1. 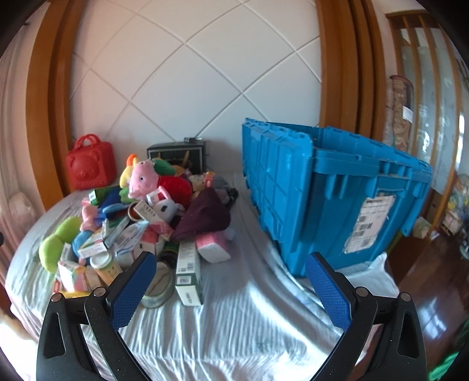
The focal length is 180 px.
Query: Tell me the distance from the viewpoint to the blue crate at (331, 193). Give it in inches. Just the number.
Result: 8.9
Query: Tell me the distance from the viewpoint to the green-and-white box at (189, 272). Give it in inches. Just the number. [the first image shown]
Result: 11.7
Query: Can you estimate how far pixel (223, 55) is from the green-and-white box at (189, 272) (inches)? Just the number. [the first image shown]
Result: 37.4
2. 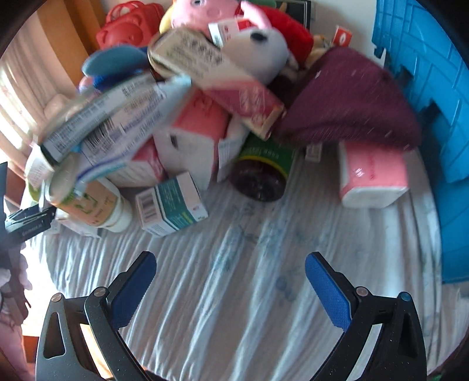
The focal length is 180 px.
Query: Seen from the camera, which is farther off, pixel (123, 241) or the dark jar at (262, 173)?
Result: pixel (123, 241)
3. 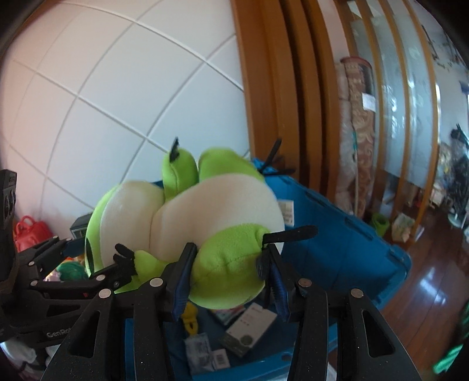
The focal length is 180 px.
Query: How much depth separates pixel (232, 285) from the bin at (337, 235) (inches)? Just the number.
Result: 7.1
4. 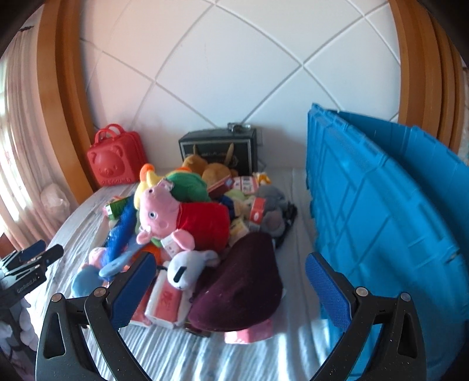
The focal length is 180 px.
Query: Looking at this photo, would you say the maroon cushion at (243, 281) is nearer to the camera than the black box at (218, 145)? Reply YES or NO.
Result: YES
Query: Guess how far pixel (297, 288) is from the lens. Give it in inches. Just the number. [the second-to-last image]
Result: 2.9
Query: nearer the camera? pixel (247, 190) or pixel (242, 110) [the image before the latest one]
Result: pixel (247, 190)
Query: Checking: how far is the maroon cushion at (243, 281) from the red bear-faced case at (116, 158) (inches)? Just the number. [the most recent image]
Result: 28.8
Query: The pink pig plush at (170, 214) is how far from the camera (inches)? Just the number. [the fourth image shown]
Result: 12.5
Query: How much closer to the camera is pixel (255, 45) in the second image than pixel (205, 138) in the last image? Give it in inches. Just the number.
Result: 20.1
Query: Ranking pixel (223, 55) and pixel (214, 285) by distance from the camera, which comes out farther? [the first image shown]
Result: pixel (223, 55)
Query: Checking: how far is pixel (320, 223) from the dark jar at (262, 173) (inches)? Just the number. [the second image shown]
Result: 3.1
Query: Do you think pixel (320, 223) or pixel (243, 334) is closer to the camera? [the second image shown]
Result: pixel (243, 334)
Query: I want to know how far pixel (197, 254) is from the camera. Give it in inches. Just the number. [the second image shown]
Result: 6.3
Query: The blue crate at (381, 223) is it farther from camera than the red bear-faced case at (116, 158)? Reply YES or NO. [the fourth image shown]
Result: NO
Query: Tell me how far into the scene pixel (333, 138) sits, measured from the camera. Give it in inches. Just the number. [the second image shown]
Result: 2.8
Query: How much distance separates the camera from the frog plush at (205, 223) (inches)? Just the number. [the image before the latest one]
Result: 4.6
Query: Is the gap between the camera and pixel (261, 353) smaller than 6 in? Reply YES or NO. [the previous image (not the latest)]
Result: NO
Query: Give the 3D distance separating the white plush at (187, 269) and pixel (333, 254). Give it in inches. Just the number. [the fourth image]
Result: 8.5
